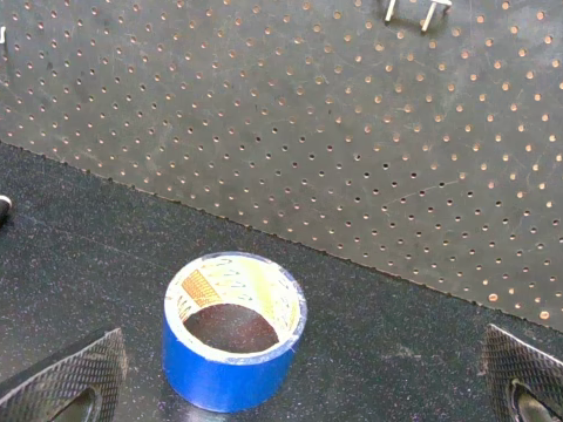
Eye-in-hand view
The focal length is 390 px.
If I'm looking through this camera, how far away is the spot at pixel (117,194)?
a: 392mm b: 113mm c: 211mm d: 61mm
a

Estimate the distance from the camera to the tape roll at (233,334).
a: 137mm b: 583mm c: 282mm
c

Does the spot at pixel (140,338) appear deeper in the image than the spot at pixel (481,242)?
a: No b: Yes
a

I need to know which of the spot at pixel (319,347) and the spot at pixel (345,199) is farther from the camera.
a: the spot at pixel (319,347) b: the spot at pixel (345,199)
b

